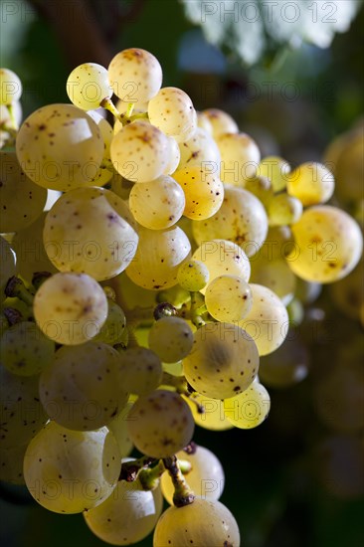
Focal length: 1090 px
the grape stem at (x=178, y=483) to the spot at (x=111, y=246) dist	4 centimeters.
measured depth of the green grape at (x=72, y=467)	16 centimeters.
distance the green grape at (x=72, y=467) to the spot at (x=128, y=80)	6 centimeters.
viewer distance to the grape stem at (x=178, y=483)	16 centimeters.
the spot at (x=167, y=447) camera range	15 centimeters.
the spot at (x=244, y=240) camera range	18 centimeters.
